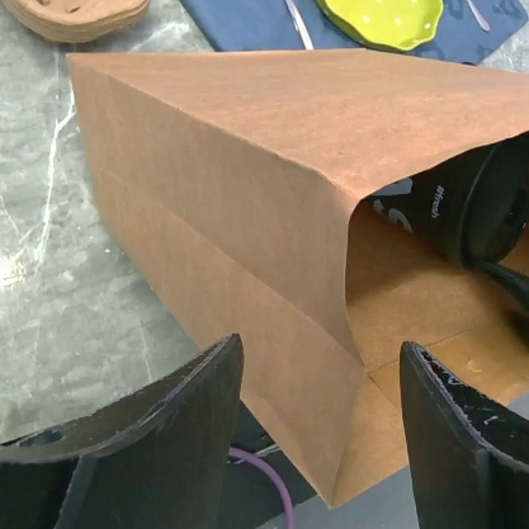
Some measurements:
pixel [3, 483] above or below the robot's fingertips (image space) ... below
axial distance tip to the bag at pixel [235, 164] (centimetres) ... 5.5
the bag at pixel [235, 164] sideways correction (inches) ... 1.2 left
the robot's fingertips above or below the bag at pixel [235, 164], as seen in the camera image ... below
